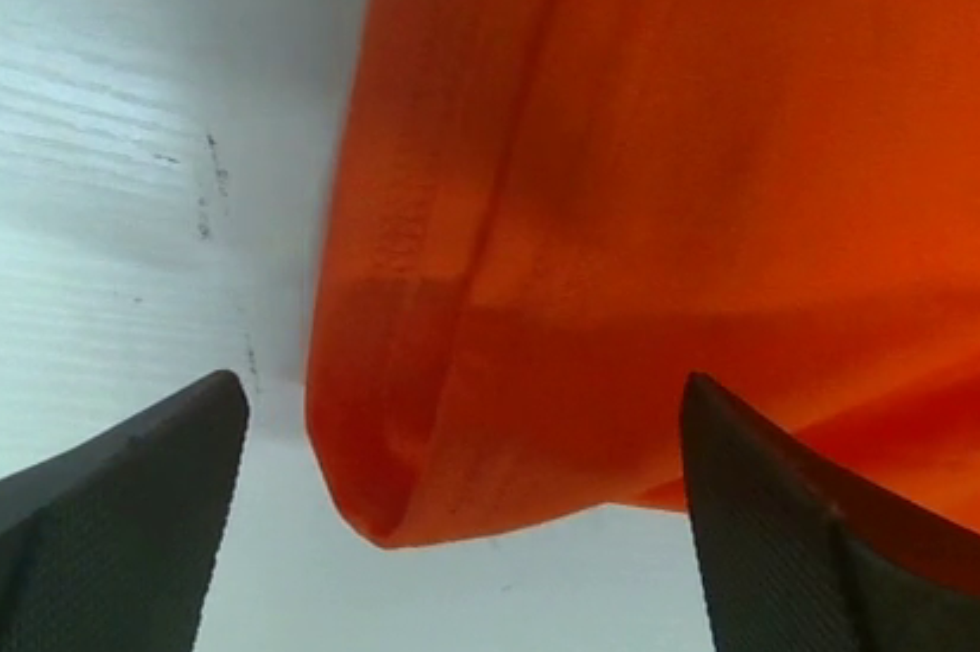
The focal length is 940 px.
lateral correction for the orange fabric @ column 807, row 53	right
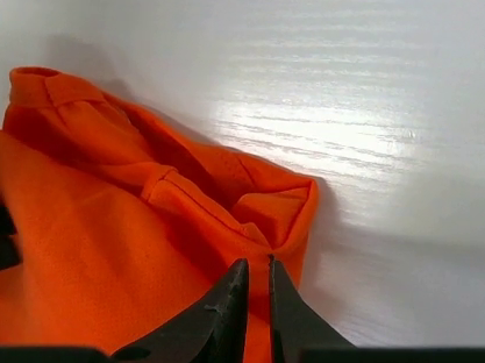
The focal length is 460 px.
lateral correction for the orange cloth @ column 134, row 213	left
